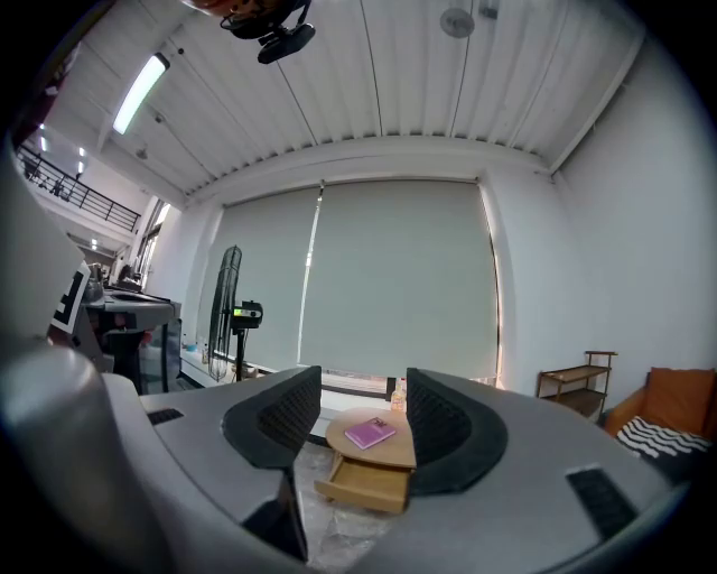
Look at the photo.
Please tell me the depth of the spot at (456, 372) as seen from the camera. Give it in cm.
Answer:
About 125.9 cm from the camera.
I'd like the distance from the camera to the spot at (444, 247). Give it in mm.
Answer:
Its depth is about 1526 mm.
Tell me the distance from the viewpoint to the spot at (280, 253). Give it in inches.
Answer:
I'd estimate 69.9 in.
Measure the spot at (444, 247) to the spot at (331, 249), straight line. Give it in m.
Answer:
Looks like 1.110 m.
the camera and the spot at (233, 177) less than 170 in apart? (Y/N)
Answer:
Y
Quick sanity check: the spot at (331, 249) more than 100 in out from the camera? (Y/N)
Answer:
N
